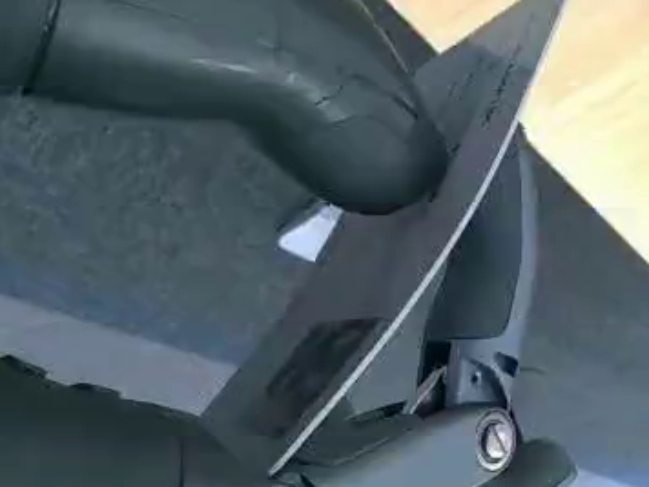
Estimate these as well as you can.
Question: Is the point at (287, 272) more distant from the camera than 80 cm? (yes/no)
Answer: yes

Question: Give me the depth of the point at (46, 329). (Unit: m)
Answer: about 1.602 m

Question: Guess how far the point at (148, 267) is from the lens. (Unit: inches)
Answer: about 59.7 in

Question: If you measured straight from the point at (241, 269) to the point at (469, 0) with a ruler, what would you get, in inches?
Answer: about 52.6 in

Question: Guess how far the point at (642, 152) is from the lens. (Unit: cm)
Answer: about 34.6 cm

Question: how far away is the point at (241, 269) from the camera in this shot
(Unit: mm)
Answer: about 1580 mm

